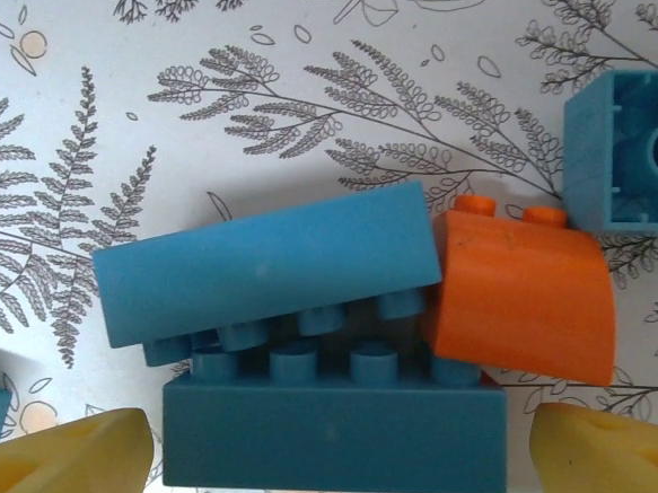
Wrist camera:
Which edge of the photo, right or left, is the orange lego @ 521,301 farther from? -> left
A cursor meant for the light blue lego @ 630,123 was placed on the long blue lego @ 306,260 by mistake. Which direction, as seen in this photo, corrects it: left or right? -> right
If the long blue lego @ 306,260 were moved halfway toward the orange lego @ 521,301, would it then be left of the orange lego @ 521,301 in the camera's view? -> yes
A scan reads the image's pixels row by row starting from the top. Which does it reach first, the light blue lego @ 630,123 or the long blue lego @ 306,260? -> the light blue lego
